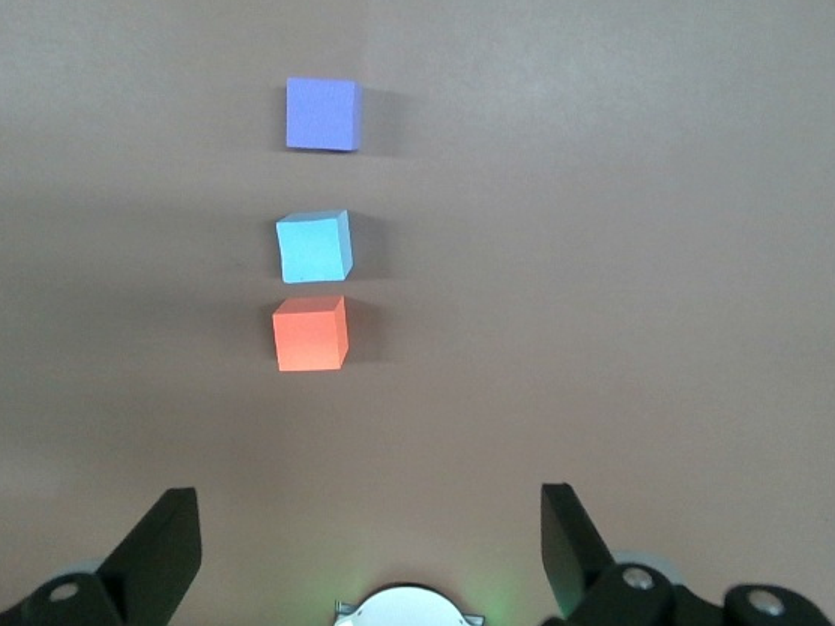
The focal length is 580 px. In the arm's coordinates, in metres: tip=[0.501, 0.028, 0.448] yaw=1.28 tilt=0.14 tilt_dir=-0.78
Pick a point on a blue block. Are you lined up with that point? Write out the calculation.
Blue block: at (323, 108)
Spot straight below the gripper: (423, 237)
Offset right in the image ≈ -0.085 m
Offset up in the image ≈ 0.126 m
Image right, in the arm's axes = (cos(yaw), sin(yaw)) = (cos(1.28), sin(1.28)) = (0.287, 0.958)
Image up, in the arm's axes = (-sin(yaw), cos(yaw)) = (-0.958, 0.287)
Move = offset right * image right + offset up * image up = -0.085 * (0.287, 0.958) + 0.126 * (-0.958, 0.287) = (-0.145, -0.045) m
Target = tip + move = (0.501, 0.028) + (-0.145, -0.045) = (0.356, -0.017) m
Length of the move = sqrt((-0.145)^2 + (-0.045)^2) = 0.152 m
Lined up (within 0.02 m)? 0.152 >= 0.02, so no
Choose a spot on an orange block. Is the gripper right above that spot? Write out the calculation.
Orange block: at (310, 325)
Spot straight below the gripper: (423, 237)
Offset right in the image ≈ -0.108 m
Offset up in the image ≈ -0.076 m
Image right, in the arm's axes = (cos(yaw), sin(yaw)) = (cos(1.28), sin(1.28)) = (0.287, 0.958)
Image up, in the arm's axes = (-sin(yaw), cos(yaw)) = (-0.958, 0.287)
Move = offset right * image right + offset up * image up = -0.108 * (0.287, 0.958) + (-0.076) * (-0.958, 0.287) = (0.042, -0.125) m
Target = tip + move = (0.501, 0.028) + (0.042, -0.125) = (0.543, -0.097) m
Length of the move = sqrt(0.042^2 + (-0.125)^2) = 0.132 m
Lined up (within 0.02 m)? 0.132 >= 0.02, so no
